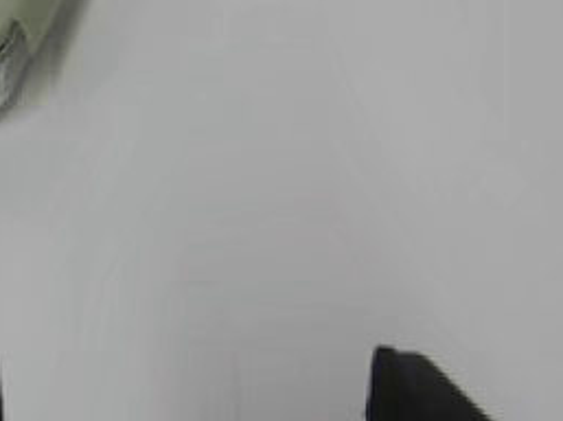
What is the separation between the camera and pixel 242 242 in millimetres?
404

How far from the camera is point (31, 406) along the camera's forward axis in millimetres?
361

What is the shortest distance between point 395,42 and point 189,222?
0.13 metres

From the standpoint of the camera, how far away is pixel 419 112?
446mm

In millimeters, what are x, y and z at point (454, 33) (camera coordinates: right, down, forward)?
(74, -76, 473)

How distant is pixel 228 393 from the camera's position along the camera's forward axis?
0.37 metres

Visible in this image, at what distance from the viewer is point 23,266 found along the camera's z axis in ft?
1.29

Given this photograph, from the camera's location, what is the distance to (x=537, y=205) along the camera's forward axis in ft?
1.38

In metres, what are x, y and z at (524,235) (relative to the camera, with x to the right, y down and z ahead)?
(0.090, 0.009, 0.412)

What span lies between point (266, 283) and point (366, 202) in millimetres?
54

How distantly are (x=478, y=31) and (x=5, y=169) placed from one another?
211mm

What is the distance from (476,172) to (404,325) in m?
0.08

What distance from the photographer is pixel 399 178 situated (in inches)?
16.73

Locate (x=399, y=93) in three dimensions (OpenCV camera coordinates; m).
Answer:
(0.049, -0.049, 0.452)

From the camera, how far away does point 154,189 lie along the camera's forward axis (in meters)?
0.42

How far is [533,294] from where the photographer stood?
39.7 cm

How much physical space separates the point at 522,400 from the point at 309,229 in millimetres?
98

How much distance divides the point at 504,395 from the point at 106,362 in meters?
0.14
